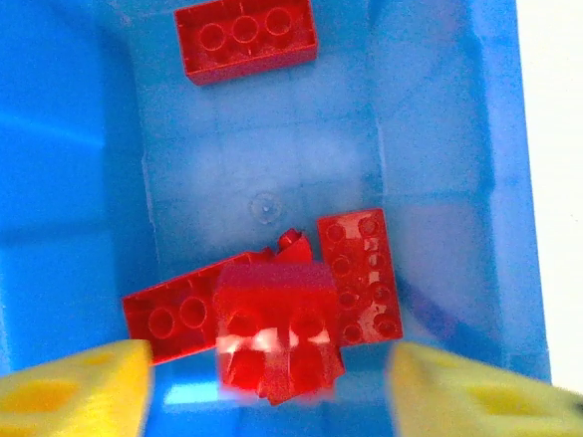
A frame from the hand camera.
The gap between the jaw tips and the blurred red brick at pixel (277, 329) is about 21 millimeters.
